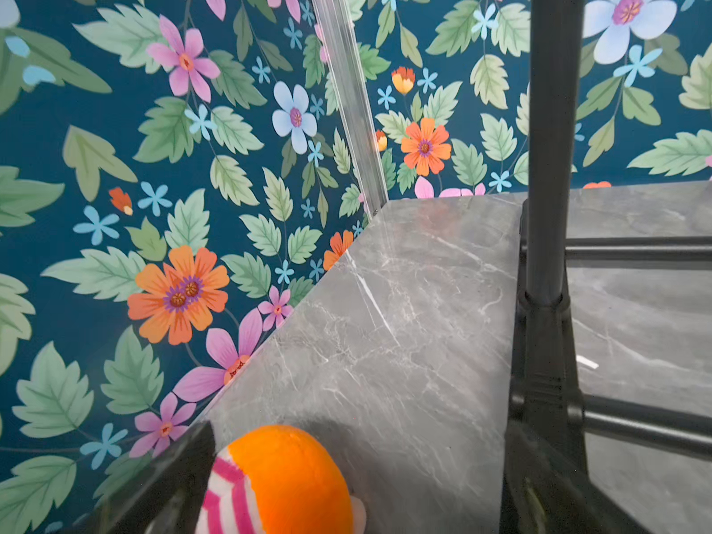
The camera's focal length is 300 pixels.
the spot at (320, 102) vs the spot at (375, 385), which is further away The spot at (320, 102) is more distant.
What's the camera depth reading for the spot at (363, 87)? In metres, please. About 0.512 meters from the camera.
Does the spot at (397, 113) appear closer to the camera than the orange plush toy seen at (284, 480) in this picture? no
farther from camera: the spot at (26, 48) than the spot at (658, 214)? no
